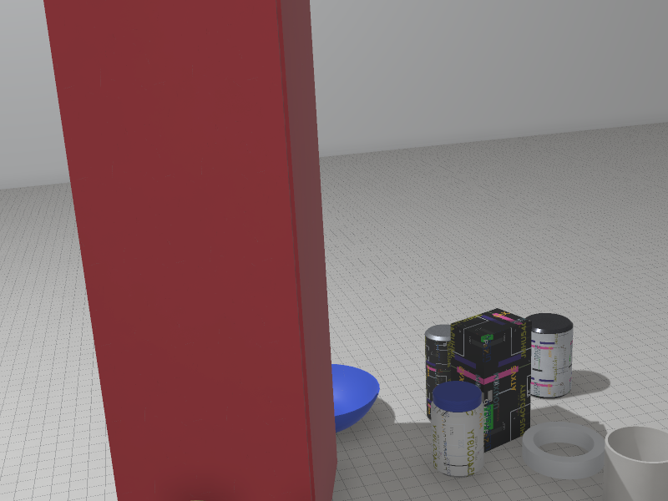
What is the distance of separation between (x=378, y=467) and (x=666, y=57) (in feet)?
9.343

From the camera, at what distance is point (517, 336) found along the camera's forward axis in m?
1.104

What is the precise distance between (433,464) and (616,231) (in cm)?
115.7

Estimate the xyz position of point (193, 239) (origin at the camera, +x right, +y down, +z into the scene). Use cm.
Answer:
(-13.2, -1.1, 79.3)

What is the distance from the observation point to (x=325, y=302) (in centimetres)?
102.0

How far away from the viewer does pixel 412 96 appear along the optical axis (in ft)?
10.480

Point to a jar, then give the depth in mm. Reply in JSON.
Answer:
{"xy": [457, 428], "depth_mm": 1039}

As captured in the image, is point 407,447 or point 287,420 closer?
point 287,420

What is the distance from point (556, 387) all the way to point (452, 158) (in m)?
1.851

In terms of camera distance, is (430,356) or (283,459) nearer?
(283,459)

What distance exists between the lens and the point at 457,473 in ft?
3.469

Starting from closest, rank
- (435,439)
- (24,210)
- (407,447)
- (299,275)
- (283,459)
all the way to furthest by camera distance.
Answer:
(299,275) → (283,459) → (435,439) → (407,447) → (24,210)

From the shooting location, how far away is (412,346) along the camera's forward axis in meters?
1.462

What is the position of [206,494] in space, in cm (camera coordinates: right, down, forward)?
(-13.1, 25.2, 87.5)

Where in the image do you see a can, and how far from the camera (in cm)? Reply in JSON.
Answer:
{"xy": [551, 355], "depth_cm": 122.7}

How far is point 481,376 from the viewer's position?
108.9 cm

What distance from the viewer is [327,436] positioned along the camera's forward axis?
1.007 meters

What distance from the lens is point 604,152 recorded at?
296.8 cm

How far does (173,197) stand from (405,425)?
0.569 meters
